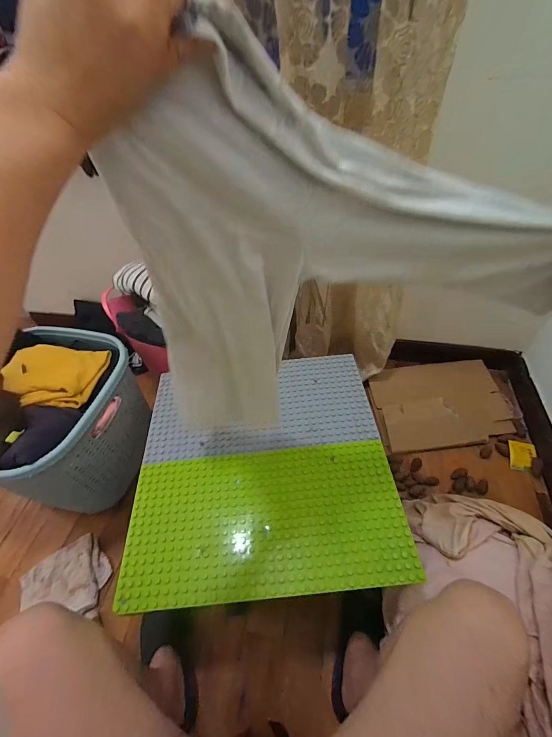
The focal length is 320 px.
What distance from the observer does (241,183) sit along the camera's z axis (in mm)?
300

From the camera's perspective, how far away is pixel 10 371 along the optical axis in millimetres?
736

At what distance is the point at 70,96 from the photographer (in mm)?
196

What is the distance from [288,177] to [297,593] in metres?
0.576

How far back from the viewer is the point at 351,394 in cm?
74.8

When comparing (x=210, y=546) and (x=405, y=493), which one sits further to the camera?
(x=405, y=493)

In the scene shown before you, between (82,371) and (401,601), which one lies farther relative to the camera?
(82,371)

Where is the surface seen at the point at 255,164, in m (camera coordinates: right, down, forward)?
(-0.019, -0.184, 0.288)

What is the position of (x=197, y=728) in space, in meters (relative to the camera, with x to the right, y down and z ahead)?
(-0.154, 0.710, 0.613)

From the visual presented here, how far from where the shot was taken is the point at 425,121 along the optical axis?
613 mm

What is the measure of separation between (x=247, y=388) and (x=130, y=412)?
0.480 meters

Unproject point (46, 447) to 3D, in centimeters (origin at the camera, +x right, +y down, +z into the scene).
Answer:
(-45.4, 15.7, 62.3)

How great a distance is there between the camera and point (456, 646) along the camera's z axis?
37.1cm

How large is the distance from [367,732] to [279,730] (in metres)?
0.218

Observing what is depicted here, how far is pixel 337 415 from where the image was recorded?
28.10 inches

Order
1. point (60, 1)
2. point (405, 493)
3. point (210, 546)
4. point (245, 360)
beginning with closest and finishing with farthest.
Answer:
point (60, 1) < point (245, 360) < point (210, 546) < point (405, 493)

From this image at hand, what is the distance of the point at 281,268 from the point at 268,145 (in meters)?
0.124

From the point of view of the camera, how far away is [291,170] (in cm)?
29.5

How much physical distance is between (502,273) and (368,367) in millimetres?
663

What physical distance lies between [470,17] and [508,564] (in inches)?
52.27

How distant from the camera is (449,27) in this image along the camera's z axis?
0.532m

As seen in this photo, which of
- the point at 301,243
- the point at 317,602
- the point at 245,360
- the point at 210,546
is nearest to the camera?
the point at 301,243

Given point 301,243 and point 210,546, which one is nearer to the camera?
point 301,243
